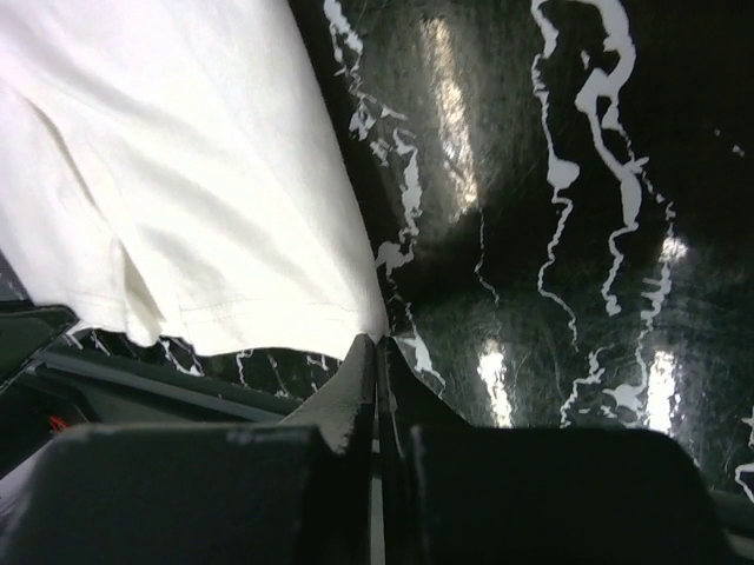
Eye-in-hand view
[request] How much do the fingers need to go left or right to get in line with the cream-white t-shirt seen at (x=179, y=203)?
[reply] left: 7.2 cm
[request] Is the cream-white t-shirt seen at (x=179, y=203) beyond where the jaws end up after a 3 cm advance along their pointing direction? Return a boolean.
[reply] true
